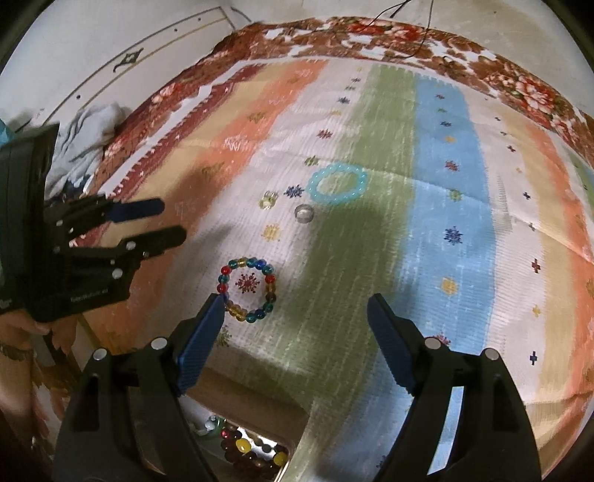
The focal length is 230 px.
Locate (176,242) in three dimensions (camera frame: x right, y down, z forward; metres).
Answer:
(-0.092, 0.002, 0.159)

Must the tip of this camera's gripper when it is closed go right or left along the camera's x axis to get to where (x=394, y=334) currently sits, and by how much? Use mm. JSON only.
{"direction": "right", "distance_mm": 39}

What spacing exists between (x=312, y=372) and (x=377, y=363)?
56mm

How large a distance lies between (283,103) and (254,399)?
1.460 ft

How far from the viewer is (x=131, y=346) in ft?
0.62

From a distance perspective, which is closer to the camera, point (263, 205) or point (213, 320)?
point (213, 320)

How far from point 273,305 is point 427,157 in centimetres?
27.5

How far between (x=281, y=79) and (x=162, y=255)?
1.488 ft

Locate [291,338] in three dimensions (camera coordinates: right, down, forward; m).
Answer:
(-0.004, 0.087, 0.187)

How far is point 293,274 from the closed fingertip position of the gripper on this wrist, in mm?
88

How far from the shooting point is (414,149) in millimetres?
274

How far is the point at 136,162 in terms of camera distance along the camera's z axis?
365 mm

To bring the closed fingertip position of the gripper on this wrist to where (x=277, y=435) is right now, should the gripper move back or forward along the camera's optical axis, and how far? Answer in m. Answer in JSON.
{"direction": "back", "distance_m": 0.030}

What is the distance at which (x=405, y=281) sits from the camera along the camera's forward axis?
0.643 feet

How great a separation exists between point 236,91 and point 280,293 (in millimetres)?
480

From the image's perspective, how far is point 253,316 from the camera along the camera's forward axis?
20.0 centimetres

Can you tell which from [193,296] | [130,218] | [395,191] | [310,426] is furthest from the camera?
[395,191]

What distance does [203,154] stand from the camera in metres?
0.33

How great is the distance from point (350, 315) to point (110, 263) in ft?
0.63

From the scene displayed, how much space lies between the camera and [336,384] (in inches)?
6.29

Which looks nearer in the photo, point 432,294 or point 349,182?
point 432,294

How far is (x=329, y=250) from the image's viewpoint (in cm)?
22.4

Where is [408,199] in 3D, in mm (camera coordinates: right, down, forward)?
(127, -46, 237)

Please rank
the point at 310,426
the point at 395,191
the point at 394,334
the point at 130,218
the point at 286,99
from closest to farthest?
the point at 394,334, the point at 310,426, the point at 130,218, the point at 395,191, the point at 286,99

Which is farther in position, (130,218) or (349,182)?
(349,182)

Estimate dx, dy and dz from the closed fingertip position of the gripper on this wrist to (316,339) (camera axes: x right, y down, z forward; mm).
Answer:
(16, 50, 55)

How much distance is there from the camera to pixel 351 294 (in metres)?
0.20
